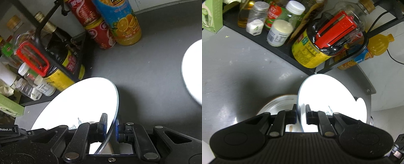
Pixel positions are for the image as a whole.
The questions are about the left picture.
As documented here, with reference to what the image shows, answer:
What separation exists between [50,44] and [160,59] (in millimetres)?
251

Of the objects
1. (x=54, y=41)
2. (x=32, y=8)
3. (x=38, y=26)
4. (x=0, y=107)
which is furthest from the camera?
(x=0, y=107)

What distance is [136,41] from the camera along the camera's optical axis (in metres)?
0.352

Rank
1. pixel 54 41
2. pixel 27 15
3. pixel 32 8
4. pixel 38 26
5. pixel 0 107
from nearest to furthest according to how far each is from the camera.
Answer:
pixel 27 15 < pixel 38 26 < pixel 54 41 < pixel 32 8 < pixel 0 107

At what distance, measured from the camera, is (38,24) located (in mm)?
225

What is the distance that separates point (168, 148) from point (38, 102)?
460 millimetres

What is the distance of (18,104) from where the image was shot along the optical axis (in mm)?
497

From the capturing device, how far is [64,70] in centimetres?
27.4

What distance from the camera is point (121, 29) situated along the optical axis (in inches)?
12.24

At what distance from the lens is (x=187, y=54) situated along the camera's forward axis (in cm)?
22.3

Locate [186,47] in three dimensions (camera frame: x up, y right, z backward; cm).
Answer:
(8.5, 20.0, -26.5)

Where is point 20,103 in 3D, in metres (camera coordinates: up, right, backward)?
(-0.087, -0.341, -0.492)

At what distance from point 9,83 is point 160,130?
0.478 m

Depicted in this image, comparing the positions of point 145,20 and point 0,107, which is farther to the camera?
point 0,107

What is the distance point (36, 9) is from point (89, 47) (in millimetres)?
225

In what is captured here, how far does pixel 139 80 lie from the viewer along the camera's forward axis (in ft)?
0.950

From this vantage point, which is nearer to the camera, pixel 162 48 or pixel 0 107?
pixel 162 48

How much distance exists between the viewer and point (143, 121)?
0.784 feet

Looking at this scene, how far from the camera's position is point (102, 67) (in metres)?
0.370

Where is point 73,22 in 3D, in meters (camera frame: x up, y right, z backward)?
(0.181, -0.088, -0.381)

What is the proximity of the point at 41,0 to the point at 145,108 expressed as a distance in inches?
15.97

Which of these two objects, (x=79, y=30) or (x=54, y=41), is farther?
(x=79, y=30)

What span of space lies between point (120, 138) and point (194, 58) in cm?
22.9
